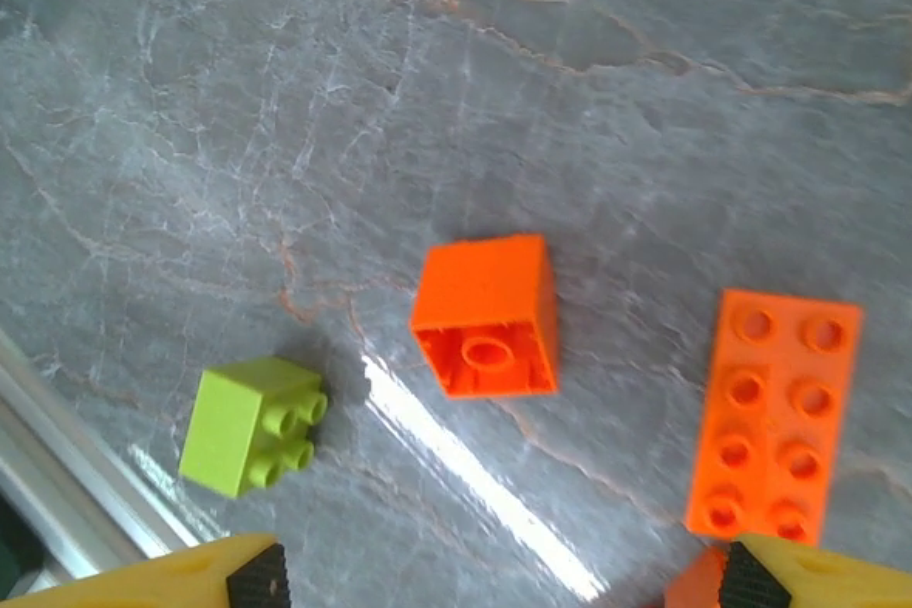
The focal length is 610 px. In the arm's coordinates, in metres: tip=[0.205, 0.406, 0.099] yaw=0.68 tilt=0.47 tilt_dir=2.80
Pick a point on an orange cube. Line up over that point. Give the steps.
Orange cube: pixel (487, 316)
Where the gripper would land: (575, 443)
Offset right in the image ≈ -0.016 m
Offset up in the image ≈ 0.036 m
Image right, in the arm's axes = (cos(yaw), sin(yaw)) = (cos(0.68), sin(0.68)) = (0.778, 0.629)
Image up, in the arm's axes = (-sin(yaw), cos(yaw)) = (-0.629, 0.778)
Move = offset right · image right + offset up · image up = -0.016 · (0.778, 0.629) + 0.036 · (-0.629, 0.778) = (-0.035, 0.018) m
Goal = tip + move = (0.205, 0.406) + (-0.035, 0.018) = (0.170, 0.424) m
Length of the move = √((-0.035)² + 0.018²) = 0.039 m
Lined up already (within 0.02 m)? 0.039 ≥ 0.02, so no
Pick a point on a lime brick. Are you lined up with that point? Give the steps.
Lime brick: pixel (255, 421)
Where the gripper would land: (575, 443)
Offset right in the image ≈ -0.079 m
Offset up in the image ≈ 0.009 m
Image right, in the arm's axes = (cos(yaw), sin(yaw)) = (cos(0.68), sin(0.68)) = (0.778, 0.629)
Image up, in the arm's axes = (-sin(yaw), cos(yaw)) = (-0.629, 0.778)
Move = offset right · image right + offset up · image up = -0.079 · (0.778, 0.629) + 0.009 · (-0.629, 0.778) = (-0.067, -0.043) m
Goal = tip + move = (0.205, 0.406) + (-0.067, -0.043) = (0.138, 0.363) m
Length of the move = √((-0.067)² + (-0.043)²) = 0.080 m
Lined up (within 0.02 m)? 0.080 ≥ 0.02, so no
